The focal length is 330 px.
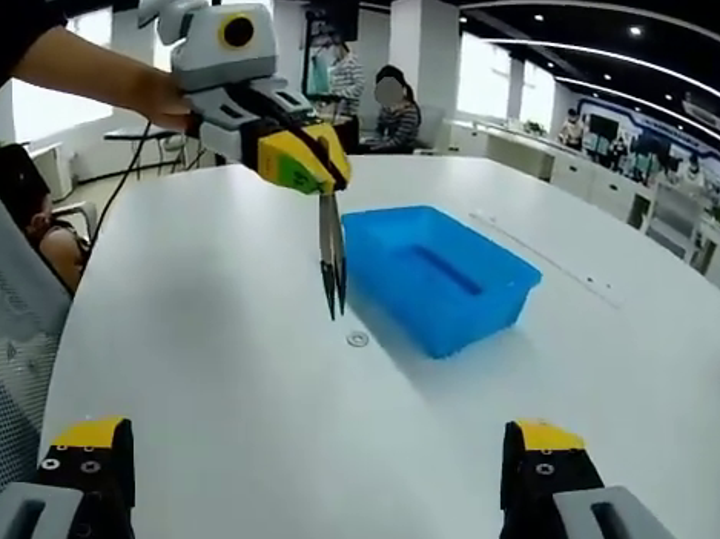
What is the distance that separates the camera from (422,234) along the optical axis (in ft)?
1.224

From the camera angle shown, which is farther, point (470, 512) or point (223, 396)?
point (223, 396)

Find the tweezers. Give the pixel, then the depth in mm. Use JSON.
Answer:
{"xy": [330, 252], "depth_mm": 195}

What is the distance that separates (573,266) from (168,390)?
0.496 m

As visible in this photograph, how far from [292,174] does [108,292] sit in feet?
0.782

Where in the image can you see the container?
(435, 275)

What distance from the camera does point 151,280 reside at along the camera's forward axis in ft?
0.911

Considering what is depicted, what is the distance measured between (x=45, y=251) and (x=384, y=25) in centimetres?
505.0

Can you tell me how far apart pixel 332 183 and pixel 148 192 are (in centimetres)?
54.0

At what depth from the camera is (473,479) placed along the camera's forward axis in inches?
5.74

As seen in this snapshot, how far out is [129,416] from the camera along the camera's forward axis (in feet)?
0.487

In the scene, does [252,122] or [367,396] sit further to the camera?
[367,396]

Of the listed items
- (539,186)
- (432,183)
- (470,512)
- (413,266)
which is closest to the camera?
(470,512)

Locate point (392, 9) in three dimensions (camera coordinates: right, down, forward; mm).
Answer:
(597, -3724, 3553)

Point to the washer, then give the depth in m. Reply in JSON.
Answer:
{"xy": [356, 340], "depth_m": 0.241}

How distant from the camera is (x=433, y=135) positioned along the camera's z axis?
2327mm

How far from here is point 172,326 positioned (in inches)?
8.96

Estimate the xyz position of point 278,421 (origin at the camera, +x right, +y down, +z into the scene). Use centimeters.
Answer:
(-4.6, 9.0, 17.1)

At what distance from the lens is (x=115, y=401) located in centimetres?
15.4

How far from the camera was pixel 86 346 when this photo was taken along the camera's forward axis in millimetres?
187
